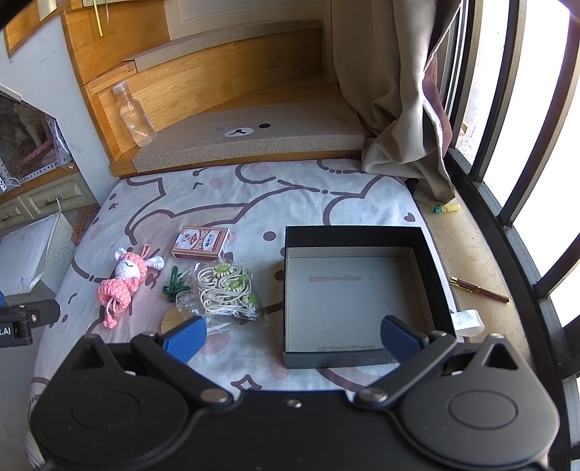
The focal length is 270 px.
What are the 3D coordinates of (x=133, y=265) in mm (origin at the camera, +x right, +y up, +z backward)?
(-255, -24, -365)

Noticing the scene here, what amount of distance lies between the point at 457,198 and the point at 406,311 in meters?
0.38

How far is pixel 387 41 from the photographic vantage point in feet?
1.31

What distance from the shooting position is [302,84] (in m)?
0.79

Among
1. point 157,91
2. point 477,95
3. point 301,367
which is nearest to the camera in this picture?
point 301,367

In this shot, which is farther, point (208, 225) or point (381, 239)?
point (208, 225)

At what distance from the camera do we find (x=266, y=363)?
31.0 cm

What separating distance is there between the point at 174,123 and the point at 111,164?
0.21 metres

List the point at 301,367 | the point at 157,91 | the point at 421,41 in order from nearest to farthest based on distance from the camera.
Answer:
the point at 301,367, the point at 421,41, the point at 157,91

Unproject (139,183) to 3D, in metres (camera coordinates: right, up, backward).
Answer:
(-0.390, 0.167, -0.574)

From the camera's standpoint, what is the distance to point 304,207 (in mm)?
486

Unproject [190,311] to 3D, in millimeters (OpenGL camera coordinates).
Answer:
(-135, -79, -320)

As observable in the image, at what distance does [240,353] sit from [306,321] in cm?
9.5

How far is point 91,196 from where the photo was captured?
69.1 cm

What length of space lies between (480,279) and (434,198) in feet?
0.73

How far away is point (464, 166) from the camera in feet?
1.58

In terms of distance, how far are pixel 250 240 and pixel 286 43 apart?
2.420ft

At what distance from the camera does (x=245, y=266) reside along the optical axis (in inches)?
14.61

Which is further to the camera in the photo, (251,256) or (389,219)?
(389,219)

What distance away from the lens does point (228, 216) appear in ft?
1.57

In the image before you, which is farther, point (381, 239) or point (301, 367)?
point (381, 239)

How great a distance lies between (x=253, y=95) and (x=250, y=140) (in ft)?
1.04

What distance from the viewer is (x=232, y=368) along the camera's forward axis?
1.007 ft
